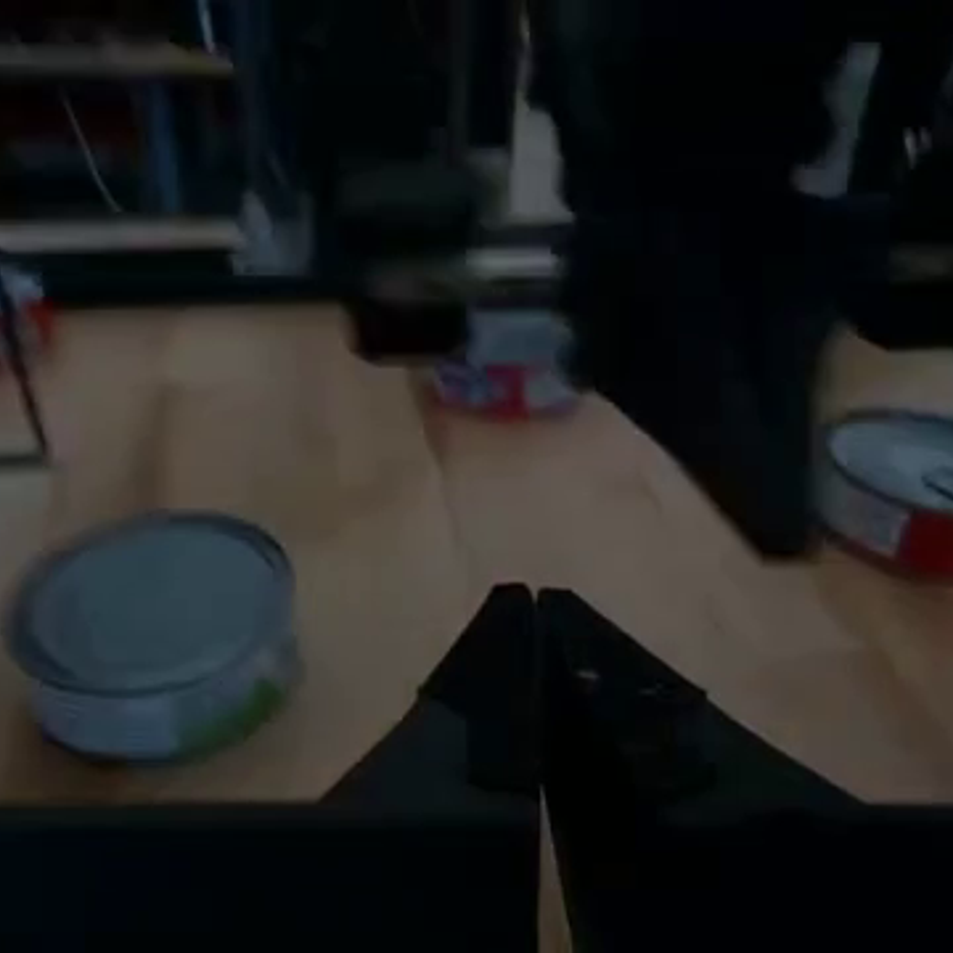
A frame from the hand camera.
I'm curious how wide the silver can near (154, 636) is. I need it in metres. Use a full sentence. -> The real-world width of the silver can near (154, 636) is close to 0.082 metres.
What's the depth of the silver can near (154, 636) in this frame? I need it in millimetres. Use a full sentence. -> Looking through the camera, the silver can near (154, 636) is about 250 millimetres away.
